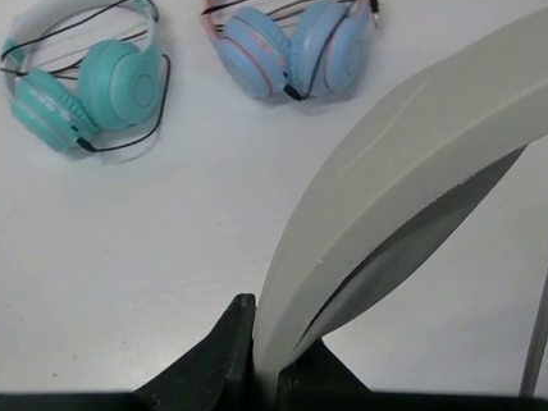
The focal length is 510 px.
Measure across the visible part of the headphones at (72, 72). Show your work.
Real span ≈ 17.3 cm
Edges: (6, 88), (162, 52)
Apparent span = √((162 − 6)² + (88 − 52)²) = 160 px
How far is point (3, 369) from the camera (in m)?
0.50
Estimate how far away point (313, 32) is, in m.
0.46
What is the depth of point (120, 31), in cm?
57.1
